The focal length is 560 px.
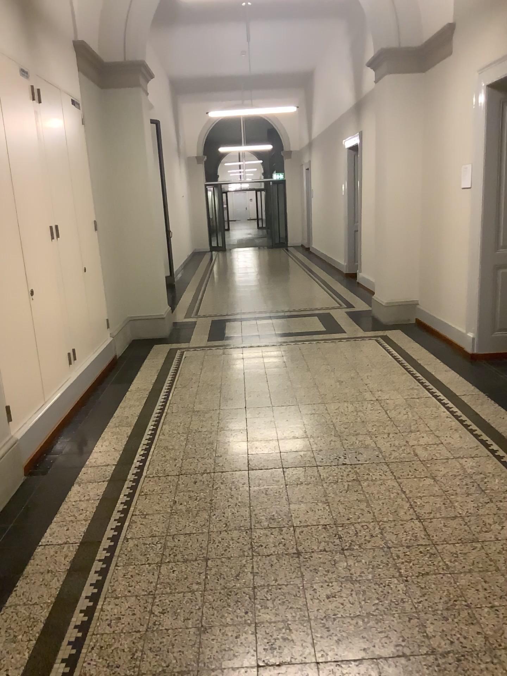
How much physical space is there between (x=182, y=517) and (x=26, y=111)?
2.75 metres

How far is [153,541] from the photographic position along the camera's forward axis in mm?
2596

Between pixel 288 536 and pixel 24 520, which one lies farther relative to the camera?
pixel 24 520

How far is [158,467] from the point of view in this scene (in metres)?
3.31

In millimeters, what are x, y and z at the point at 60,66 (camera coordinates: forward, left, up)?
(4652, 1589, 2194)

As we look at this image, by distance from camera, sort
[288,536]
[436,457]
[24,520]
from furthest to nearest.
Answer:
[436,457], [24,520], [288,536]

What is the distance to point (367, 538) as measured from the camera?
8.23 feet

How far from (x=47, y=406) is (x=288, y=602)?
2.24 metres

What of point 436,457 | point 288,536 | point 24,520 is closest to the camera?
point 288,536

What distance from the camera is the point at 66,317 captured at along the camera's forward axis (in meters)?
4.41

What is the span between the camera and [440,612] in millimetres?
2057

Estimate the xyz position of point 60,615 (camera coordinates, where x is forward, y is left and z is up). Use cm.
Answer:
(216, 74, -109)

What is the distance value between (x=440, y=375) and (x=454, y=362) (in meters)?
0.41

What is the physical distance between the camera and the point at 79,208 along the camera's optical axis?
16.2 ft

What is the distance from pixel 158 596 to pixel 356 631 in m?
0.78

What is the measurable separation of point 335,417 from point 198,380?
1.35 m

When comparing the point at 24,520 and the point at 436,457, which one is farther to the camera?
the point at 436,457

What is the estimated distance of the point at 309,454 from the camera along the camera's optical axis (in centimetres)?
338

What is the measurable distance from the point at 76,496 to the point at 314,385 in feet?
7.05

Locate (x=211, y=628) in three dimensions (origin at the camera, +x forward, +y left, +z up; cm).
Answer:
(204, 15, -108)

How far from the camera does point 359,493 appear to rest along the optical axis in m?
2.89

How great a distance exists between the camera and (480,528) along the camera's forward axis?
2.54 metres
